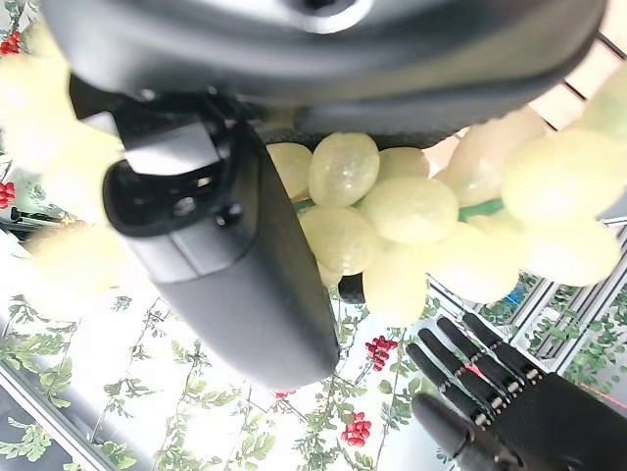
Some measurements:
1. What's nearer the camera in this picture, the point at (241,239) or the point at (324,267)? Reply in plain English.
That would be the point at (241,239).
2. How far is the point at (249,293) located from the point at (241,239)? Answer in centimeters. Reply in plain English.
approx 1.6 cm
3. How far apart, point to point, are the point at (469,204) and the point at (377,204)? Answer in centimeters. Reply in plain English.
Estimated: 3.3 cm.
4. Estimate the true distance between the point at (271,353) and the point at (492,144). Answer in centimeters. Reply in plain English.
Around 9.4 cm, point to point.
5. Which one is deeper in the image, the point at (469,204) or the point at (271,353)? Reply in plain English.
The point at (469,204), by depth.
